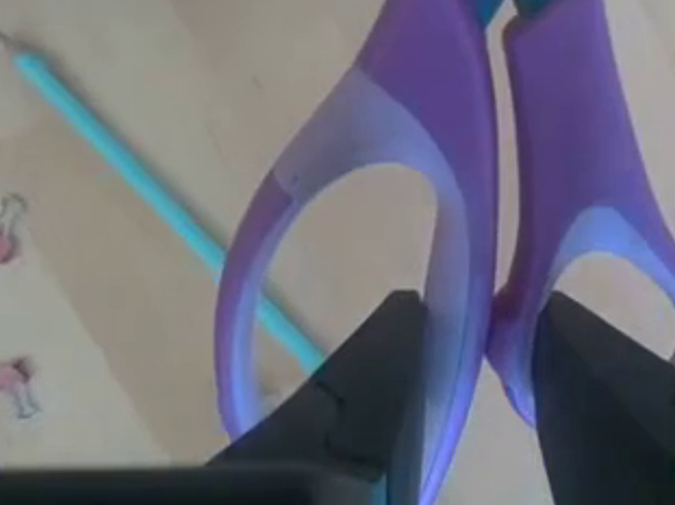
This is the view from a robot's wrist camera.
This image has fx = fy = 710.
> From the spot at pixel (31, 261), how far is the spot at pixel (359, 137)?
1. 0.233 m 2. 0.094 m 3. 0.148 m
1
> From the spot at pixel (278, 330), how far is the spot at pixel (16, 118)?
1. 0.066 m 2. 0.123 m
2
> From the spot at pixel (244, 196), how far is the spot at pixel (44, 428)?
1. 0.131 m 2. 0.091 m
1
